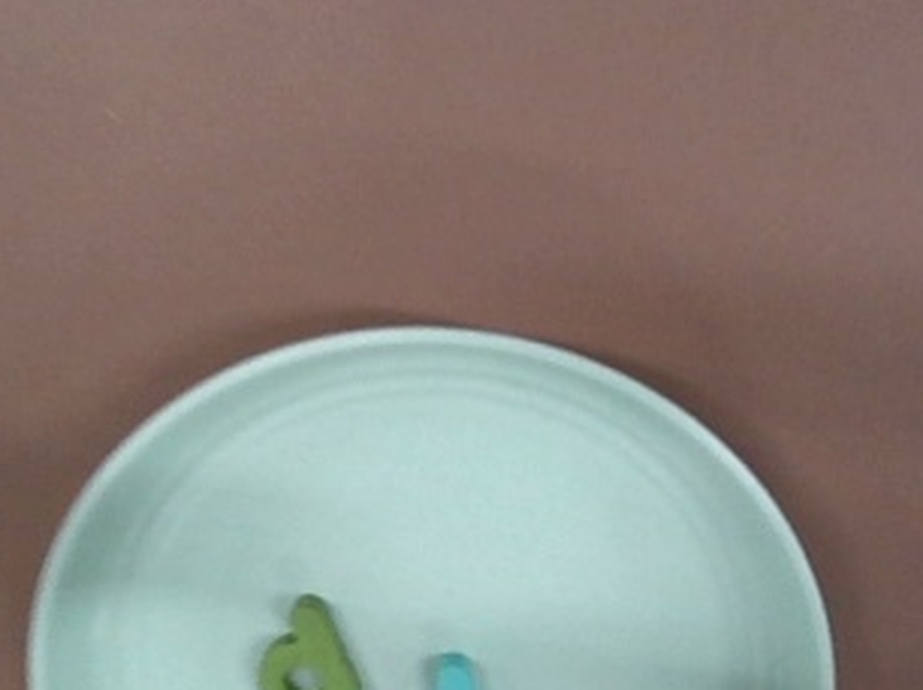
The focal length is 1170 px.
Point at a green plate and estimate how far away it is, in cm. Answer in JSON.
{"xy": [432, 468], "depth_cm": 28.6}
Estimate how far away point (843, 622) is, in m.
0.303
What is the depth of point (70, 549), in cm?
27.4
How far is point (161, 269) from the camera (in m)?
0.275
